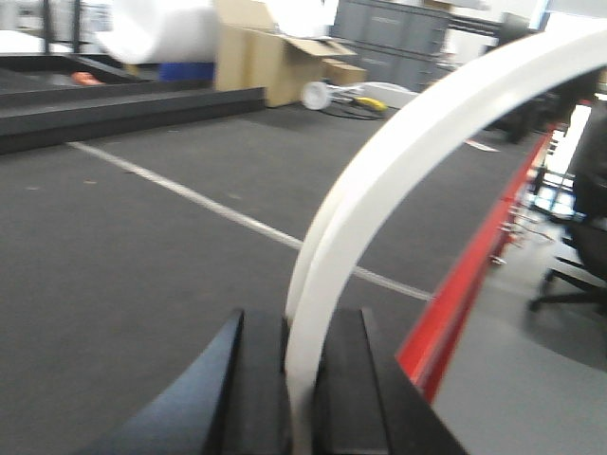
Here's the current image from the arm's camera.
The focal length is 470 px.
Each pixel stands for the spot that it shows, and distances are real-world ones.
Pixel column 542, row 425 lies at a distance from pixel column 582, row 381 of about 38cm.
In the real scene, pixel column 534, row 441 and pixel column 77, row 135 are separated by 167cm, point to point.
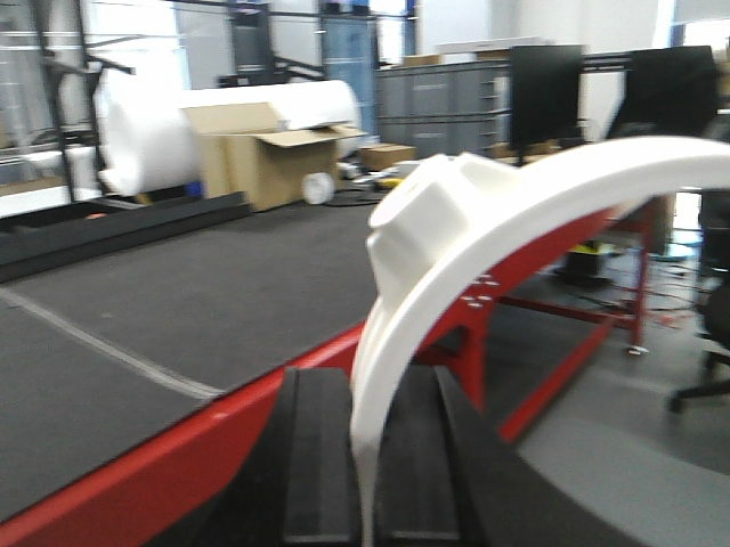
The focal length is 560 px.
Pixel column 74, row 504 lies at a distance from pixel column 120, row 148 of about 161cm.
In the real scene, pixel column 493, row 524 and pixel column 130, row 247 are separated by 162cm, point to point.
